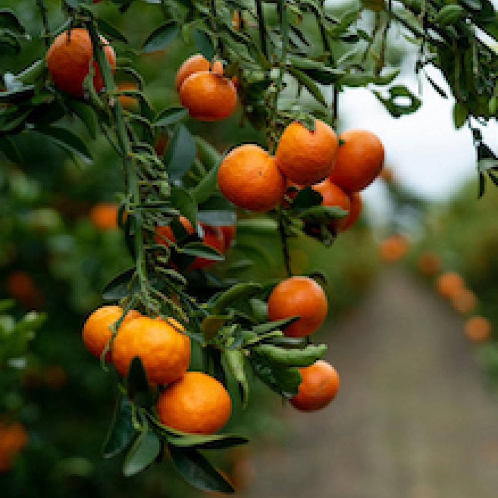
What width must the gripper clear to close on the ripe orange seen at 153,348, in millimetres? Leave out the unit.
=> 62
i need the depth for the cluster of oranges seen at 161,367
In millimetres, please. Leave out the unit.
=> 785
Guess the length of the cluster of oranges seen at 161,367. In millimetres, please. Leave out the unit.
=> 136
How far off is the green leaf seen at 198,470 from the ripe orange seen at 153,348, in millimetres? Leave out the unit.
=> 101
